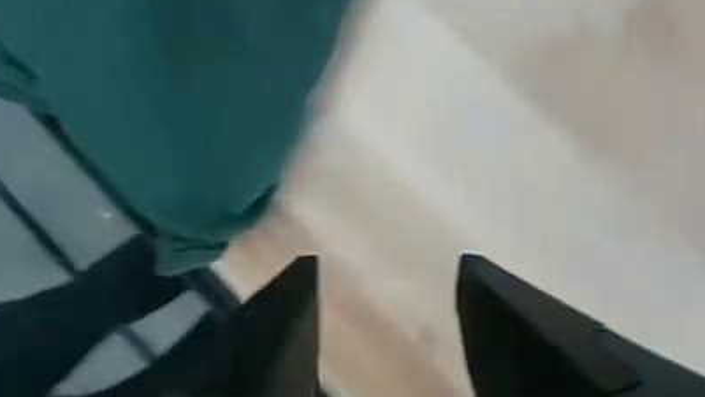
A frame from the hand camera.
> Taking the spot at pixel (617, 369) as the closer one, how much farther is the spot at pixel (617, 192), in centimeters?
I'd say 8.2 cm.
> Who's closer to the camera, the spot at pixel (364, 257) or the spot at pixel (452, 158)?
Should be the spot at pixel (452, 158).
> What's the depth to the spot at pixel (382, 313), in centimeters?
I'd say 19.8 cm.
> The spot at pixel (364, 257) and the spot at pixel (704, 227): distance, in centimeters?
Around 9.8 cm.
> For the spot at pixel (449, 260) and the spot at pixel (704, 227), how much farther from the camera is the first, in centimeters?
I'd say 3.9 cm.
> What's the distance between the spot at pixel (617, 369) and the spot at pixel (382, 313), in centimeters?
13.7 cm
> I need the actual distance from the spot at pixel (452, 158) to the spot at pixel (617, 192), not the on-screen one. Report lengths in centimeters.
Somewhere around 4.4 cm.
